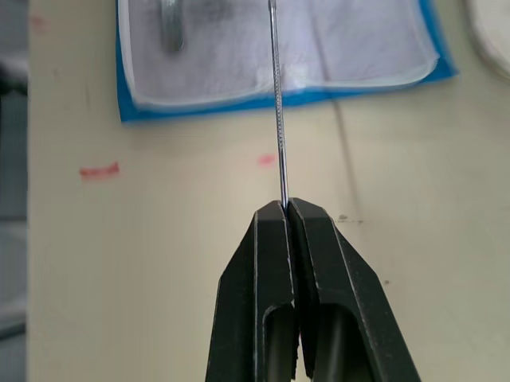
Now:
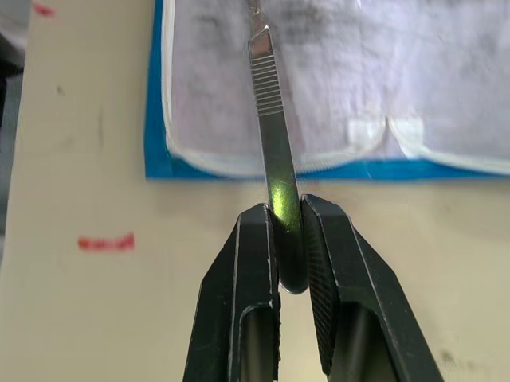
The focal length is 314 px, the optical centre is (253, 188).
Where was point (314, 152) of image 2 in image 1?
[235, 91]
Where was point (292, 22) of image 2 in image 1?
[211, 7]
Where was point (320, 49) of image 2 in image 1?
[232, 24]
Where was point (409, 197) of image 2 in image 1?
[306, 116]
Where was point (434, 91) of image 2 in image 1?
[313, 42]
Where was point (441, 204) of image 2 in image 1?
[329, 117]
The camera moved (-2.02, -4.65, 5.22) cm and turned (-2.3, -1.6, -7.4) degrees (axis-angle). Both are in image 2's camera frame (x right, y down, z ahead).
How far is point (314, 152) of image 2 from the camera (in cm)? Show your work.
In image 1: (235, 91)
Lens distortion: small
Without the rotation = (235, 91) rotated by (2.3, 1.6, 7.4) degrees = (257, 76)
Shift in y = 76 - 152 = -76 px
Pixels from centre = 76 - 188 = -112 px
Depth = (focal length * move down - pixels from centre * move ahead) / shift = (314 * (-4.65) - (-112) * 5.22) / (-76) = (-1460.1 - (-584.64)) / (-76) = -875.46 / (-76) = 11.5 cm
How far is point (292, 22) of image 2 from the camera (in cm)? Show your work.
In image 1: (211, 7)
Lens distortion: small
Without the rotation = (211, 7) rotated by (2.3, 1.6, 7.4) degrees = (244, -13)
Shift in x = 244 - 292 = -48 px
Pixels from centre = 244 - 253 = -9 px
Depth = (focal length * move right - pixels from centre * move ahead) / shift = (314 * (-2.02) - (-9) * 5.22) / (-48) = (-634.28 - (-46.98)) / (-48) = -587.3 / (-48) = 12.2 cm
